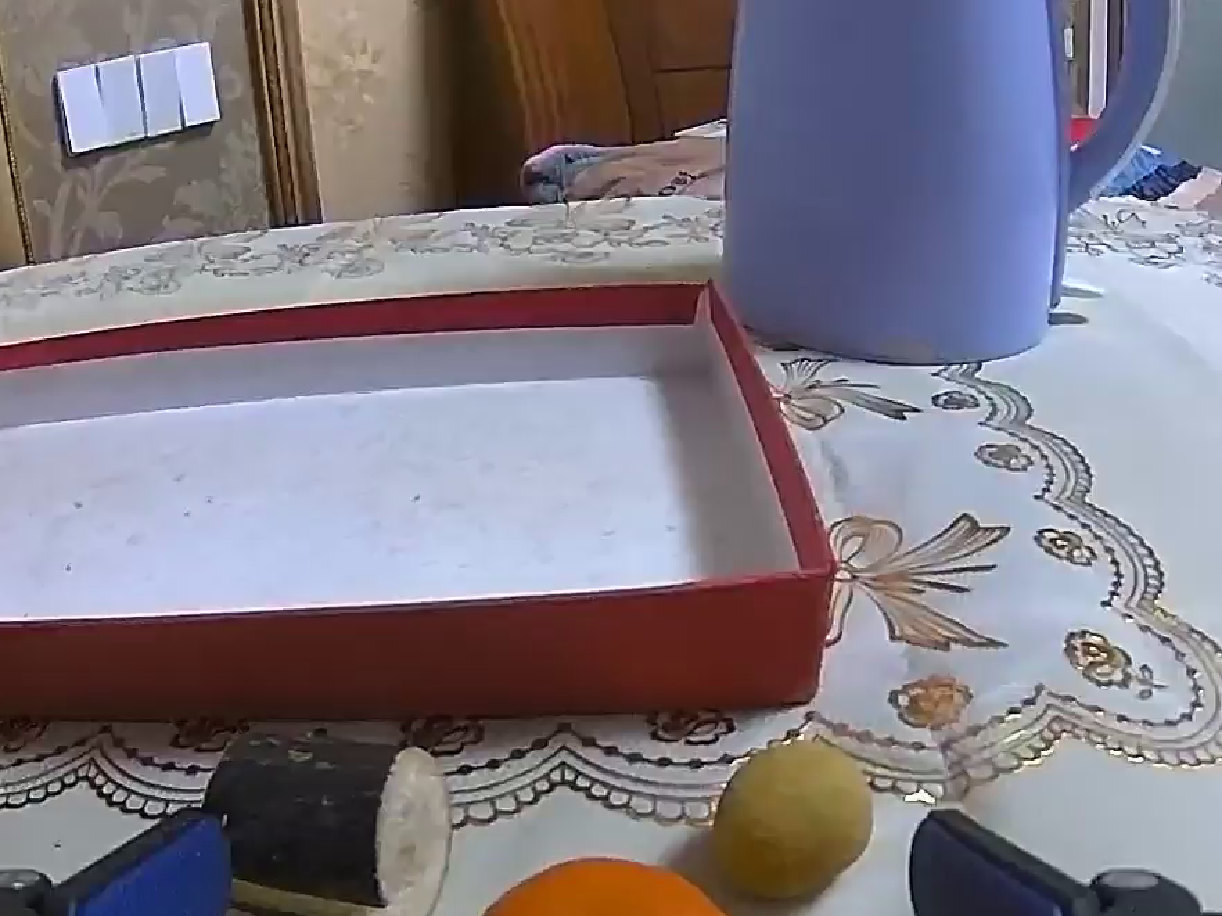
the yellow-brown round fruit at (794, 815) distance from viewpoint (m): 0.167
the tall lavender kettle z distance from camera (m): 0.366
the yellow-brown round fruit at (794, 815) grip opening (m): 0.028
